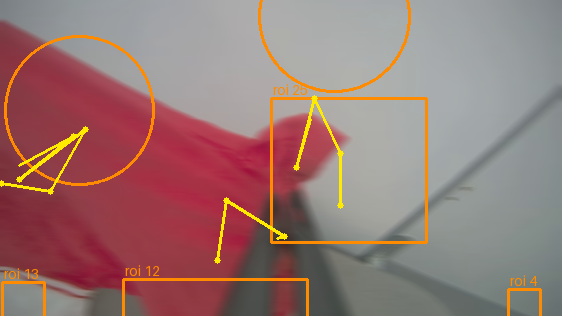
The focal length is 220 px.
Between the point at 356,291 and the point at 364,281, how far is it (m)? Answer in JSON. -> {"result_m": 0.028}
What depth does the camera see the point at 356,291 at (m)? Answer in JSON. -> {"result_m": 0.363}
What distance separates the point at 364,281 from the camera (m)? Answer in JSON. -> {"result_m": 0.382}
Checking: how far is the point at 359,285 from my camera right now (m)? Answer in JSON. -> {"result_m": 0.374}
